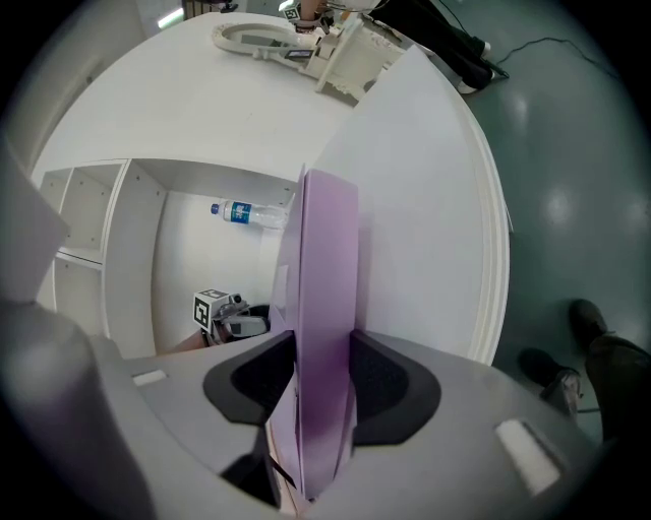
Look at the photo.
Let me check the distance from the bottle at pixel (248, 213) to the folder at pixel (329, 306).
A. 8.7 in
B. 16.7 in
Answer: B.
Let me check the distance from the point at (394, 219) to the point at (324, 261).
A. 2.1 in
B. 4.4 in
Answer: A.
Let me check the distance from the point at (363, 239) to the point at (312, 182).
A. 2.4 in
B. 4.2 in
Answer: A.
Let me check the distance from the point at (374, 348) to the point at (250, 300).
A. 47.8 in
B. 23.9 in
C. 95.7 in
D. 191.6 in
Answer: B.
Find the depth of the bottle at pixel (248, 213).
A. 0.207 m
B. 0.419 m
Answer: B.
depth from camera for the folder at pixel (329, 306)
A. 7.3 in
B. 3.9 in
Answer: B.
